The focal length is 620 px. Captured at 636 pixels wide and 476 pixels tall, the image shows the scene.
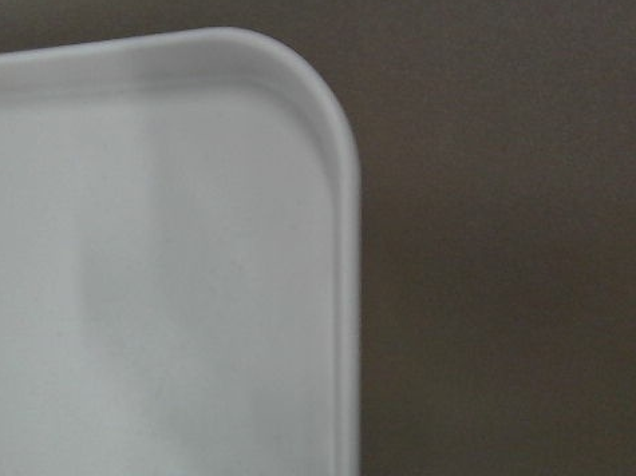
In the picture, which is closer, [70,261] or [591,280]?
[591,280]

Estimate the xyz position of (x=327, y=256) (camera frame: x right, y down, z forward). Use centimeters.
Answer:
(0.3, 0.6, 19.4)

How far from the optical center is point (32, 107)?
0.713ft

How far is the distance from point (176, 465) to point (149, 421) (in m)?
0.018

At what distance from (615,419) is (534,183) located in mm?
76

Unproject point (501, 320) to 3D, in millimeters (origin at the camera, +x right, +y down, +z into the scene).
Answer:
(57, 26, 194)

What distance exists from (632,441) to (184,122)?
0.172 m

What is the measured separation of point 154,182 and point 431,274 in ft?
0.316

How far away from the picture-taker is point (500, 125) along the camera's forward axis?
0.604 feet

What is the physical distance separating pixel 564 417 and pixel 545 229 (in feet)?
0.196

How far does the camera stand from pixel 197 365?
0.676ft

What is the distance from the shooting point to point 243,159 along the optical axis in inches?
7.87

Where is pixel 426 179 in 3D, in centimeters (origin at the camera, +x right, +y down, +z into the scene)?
(3.3, -1.8, 19.1)

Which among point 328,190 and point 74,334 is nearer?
point 328,190

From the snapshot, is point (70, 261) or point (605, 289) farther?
point (70, 261)

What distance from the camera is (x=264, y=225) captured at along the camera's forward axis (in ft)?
0.652

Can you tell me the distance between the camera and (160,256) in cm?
20.8

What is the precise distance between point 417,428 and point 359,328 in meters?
0.039

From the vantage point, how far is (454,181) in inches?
7.45

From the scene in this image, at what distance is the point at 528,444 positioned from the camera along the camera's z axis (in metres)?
0.198

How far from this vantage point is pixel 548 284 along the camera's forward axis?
0.618ft
